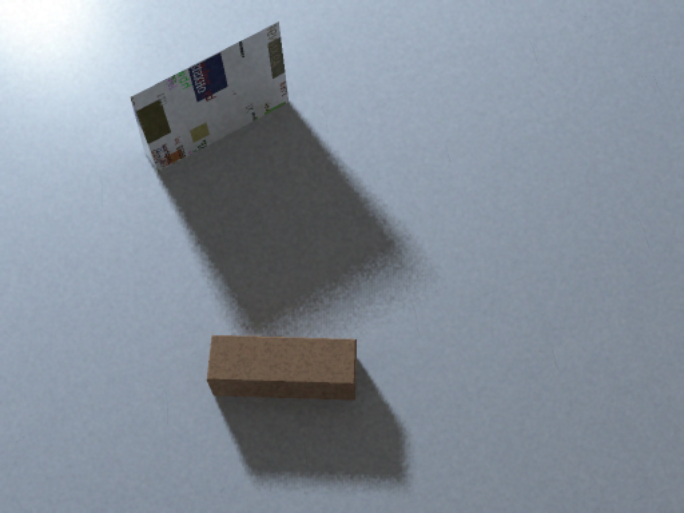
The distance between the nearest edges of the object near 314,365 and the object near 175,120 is 14.4 cm.
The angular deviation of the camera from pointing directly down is 27 degrees.
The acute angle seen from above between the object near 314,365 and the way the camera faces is 85 degrees.
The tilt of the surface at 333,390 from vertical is 1 degree.
